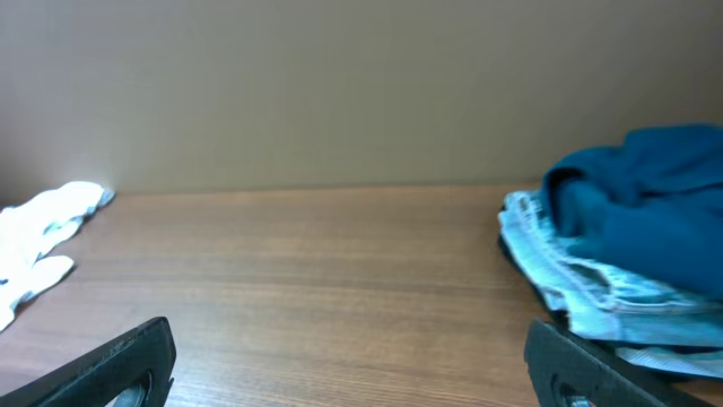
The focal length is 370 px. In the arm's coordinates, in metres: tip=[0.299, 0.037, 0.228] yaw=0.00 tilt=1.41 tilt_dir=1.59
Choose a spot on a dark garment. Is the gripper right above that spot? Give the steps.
Dark garment: at (630, 197)
Going straight down, the gripper lands: below the picture
Offset right in the picture ≈ 0.227 m
Offset up in the picture ≈ 0.214 m
Picture right, in the arm's axes = (cos(yaw), sin(yaw)) = (cos(0.00), sin(0.00)) = (1.000, 0.000)
Picture up, in the arm's axes = (-sin(yaw), cos(yaw)) = (0.000, 1.000)
Move = offset right * picture right + offset up * picture up = 0.227 * (1.000, 0.000) + 0.214 * (0.000, 1.000) = (0.227, 0.214) m
Target = tip + move = (0.299, 0.037) + (0.227, 0.214) = (0.526, 0.251) m
Length of the move = sqrt(0.227^2 + 0.214^2) = 0.312 m
Lined up (within 0.02 m)? 0.312 >= 0.02, so no
